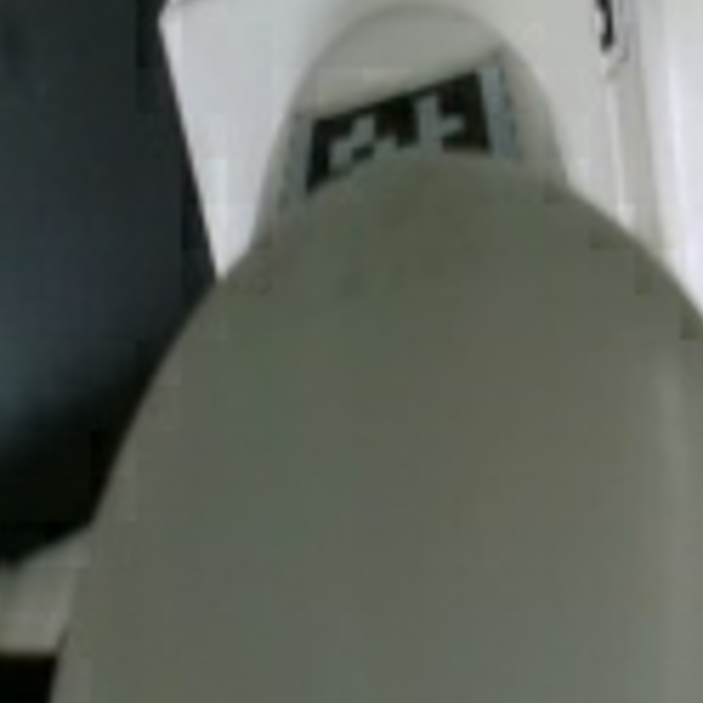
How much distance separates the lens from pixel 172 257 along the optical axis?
0.197 metres

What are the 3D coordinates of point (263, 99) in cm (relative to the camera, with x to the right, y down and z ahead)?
(-1.2, -2.0, 12.3)

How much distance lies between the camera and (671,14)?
15.6 centimetres

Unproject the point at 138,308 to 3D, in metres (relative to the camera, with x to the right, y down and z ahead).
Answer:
(-0.047, -0.005, 0.200)

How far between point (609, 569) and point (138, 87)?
0.143 m

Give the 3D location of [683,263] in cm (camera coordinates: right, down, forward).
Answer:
(6.4, -1.0, 17.2)

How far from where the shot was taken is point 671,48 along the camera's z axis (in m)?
0.158

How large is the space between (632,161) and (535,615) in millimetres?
130

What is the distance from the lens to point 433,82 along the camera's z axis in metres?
0.113

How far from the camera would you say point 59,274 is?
0.197 meters

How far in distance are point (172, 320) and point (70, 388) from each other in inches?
0.99

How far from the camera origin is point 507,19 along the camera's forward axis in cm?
12.0

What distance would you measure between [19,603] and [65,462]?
0.068ft

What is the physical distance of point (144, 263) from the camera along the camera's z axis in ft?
0.646

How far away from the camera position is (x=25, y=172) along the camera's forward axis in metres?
0.191

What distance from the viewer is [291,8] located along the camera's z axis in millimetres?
120
